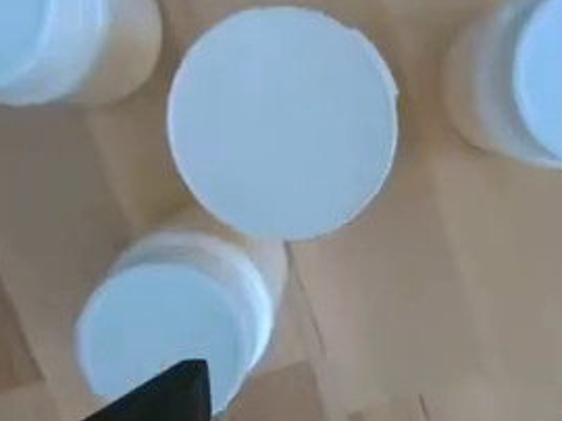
Horizontally in the image, is the pale pill bottle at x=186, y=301 on the left or the right of the white cap at x=282, y=94?
1. right
2. left
Answer: 2. left
Tell me whether the pale pill bottle needs to go down or up in the image to reach the white cap at x=282, y=94.
1. down
2. up
Answer: 2. up
Does the white cap at x=282, y=94 come in wider than 0.03 meters?
1. Yes
2. No
Answer: 1. Yes
